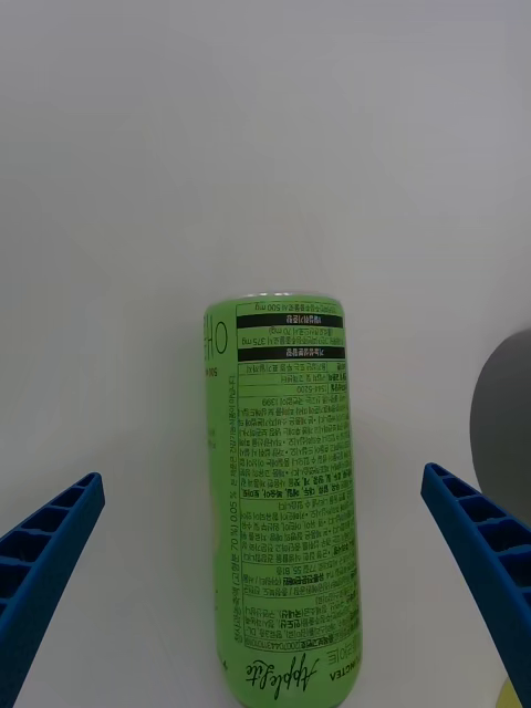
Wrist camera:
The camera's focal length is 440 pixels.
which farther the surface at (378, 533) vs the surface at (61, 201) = the surface at (378, 533)
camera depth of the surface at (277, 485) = 162 mm
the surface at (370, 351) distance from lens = 260 mm
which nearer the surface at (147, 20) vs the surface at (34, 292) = the surface at (34, 292)
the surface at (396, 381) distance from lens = 266 mm
